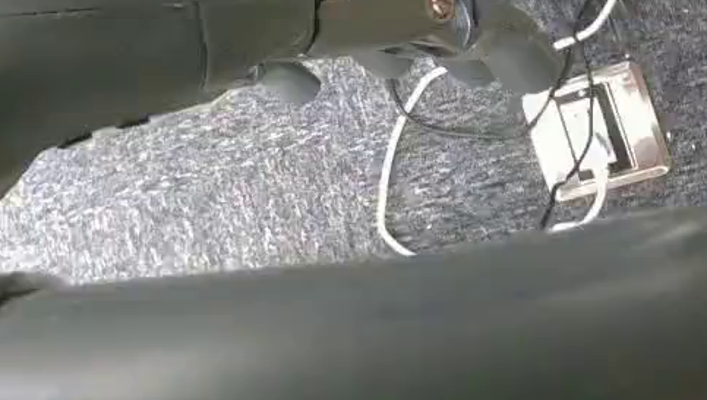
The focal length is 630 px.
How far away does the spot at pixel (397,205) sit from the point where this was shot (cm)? Measured from the camera, the spot at pixel (397,205) is 27.1 centimeters away.
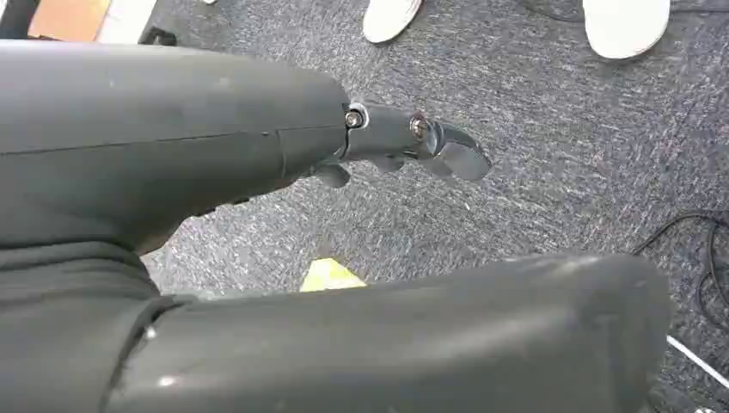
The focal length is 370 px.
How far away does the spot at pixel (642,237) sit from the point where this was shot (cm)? Measured from the camera, the spot at pixel (642,237) is 34.0 centimeters away.
